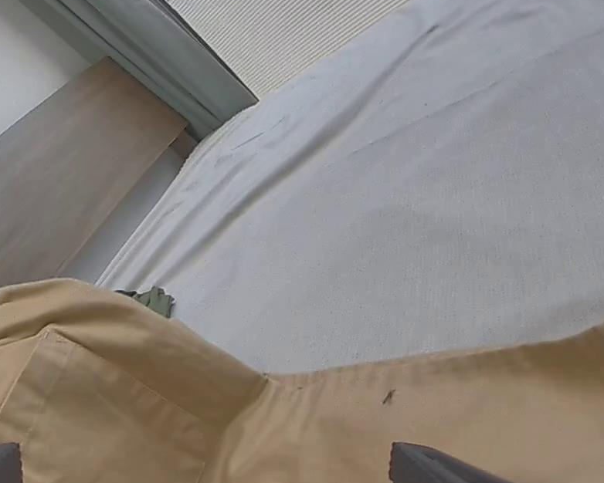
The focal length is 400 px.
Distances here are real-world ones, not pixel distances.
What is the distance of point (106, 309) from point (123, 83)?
1.286 m

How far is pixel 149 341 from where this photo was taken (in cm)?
21.3

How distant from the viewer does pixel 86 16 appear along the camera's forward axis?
1.088 meters

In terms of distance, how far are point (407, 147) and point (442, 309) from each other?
221mm

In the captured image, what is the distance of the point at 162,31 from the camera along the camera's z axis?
1.127 meters

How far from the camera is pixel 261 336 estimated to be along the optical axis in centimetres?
35.7

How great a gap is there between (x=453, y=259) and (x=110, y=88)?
129.2 centimetres

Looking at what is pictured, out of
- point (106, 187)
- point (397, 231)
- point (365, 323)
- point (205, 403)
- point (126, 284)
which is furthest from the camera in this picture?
point (106, 187)

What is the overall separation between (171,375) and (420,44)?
617mm

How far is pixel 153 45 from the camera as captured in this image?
3.738 feet

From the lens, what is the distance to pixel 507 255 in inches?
9.70

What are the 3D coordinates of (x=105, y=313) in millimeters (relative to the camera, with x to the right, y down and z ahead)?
(-110, 41, 205)

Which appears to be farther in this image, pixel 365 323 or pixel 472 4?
pixel 472 4

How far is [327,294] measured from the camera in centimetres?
34.1

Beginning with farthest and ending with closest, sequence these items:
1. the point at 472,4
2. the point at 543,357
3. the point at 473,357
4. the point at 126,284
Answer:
the point at 126,284 > the point at 472,4 > the point at 473,357 > the point at 543,357

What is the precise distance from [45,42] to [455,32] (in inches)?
51.66

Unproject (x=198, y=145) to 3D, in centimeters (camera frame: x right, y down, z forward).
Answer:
(-36.7, -35.2, 139.5)

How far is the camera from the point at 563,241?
0.225 m

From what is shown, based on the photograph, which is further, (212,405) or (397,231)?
(397,231)

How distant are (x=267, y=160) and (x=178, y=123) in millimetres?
796

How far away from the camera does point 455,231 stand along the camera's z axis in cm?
29.3

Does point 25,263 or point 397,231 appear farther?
point 25,263

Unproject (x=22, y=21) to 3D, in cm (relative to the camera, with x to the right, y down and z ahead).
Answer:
(-94.3, -80.4, 107.6)
